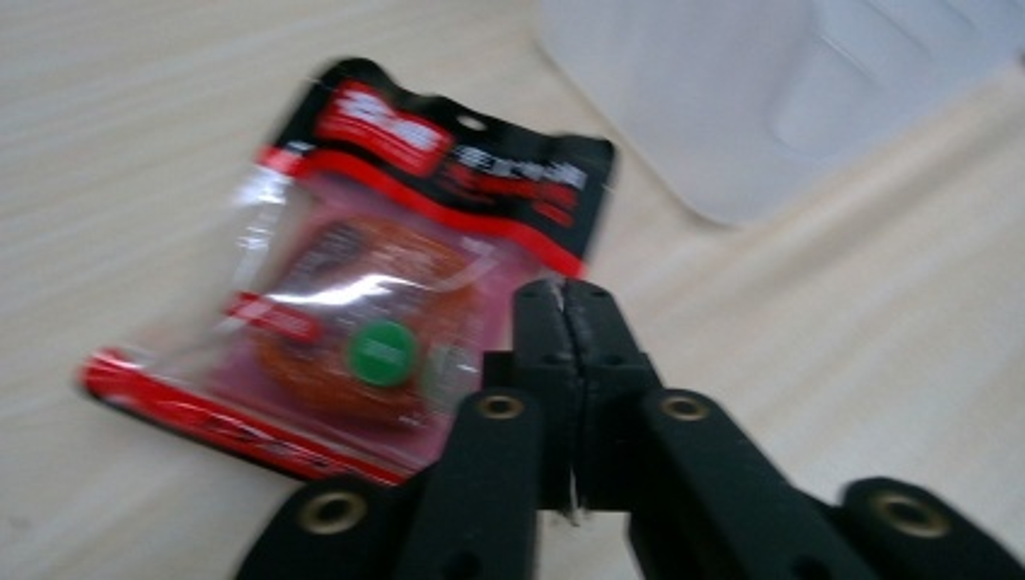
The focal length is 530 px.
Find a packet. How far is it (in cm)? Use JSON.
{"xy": [414, 204], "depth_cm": 17.7}
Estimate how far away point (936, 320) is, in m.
0.193
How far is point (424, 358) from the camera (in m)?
0.152
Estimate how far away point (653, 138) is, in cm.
19.3
